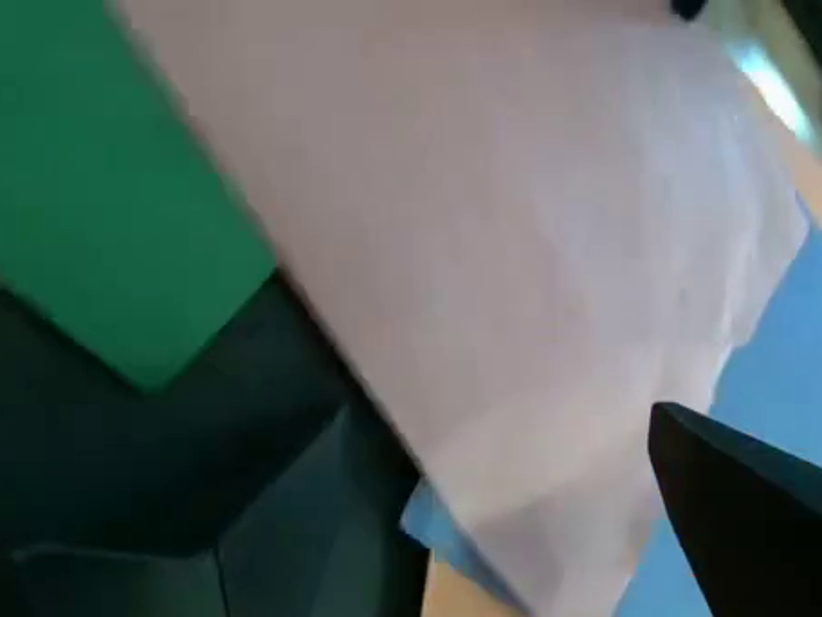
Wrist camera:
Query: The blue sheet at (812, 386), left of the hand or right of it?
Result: The side of the gripper that the blue sheet at (812, 386) is on is the right.
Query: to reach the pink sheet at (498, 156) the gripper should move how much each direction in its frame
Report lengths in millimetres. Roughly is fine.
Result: Getting the fingertips onto the pink sheet at (498, 156) requires moving 0 millimeters to the left, 46 millimeters up and 40 millimeters forward.
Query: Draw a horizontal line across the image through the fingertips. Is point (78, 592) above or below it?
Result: Point (78, 592) appears below the fingertips in the image.
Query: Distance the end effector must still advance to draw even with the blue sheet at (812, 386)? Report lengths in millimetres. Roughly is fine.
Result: Measured along the approach axis, the fingertips are short of the blue sheet at (812, 386) by 118 millimeters.
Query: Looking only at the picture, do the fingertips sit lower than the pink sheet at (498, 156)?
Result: Yes.
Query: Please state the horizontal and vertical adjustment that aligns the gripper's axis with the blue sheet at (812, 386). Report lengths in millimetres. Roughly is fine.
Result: The in-plane displacement from the gripper axis to the blue sheet at (812, 386) amounts to 136 millimeters to the right and 50 millimeters down.
